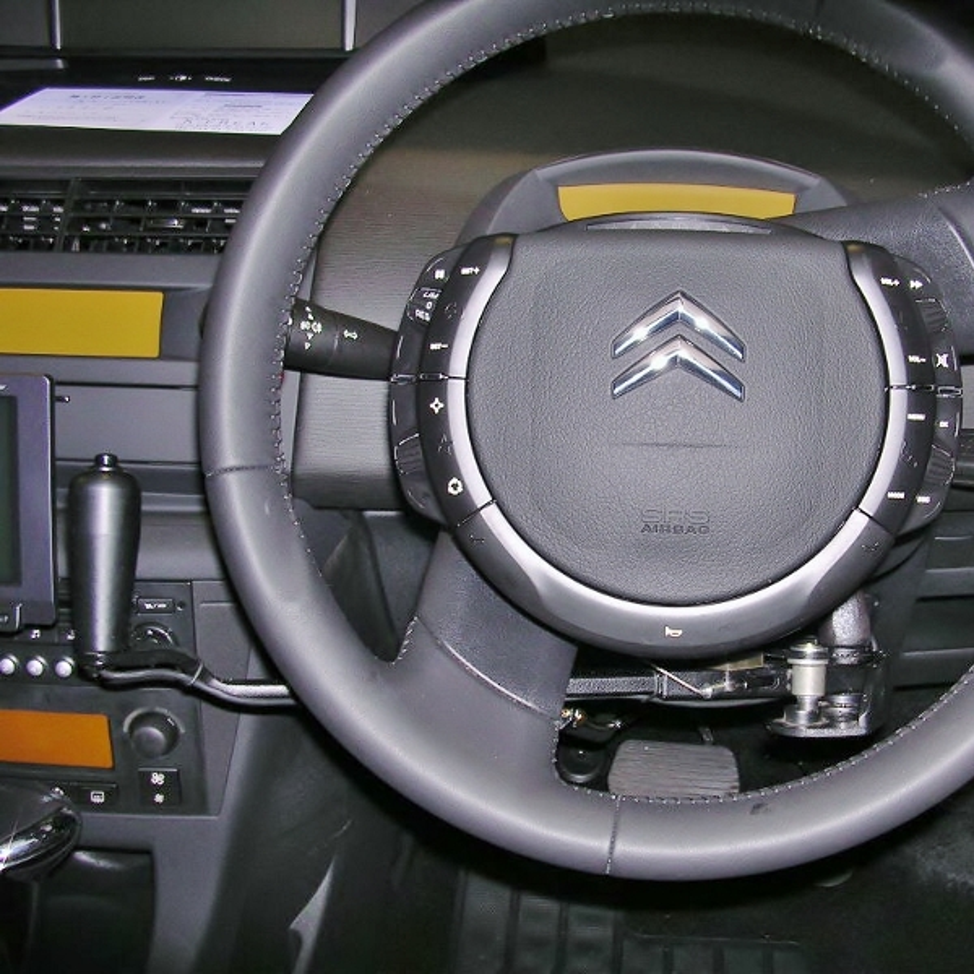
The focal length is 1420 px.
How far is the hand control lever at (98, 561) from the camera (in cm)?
66.0
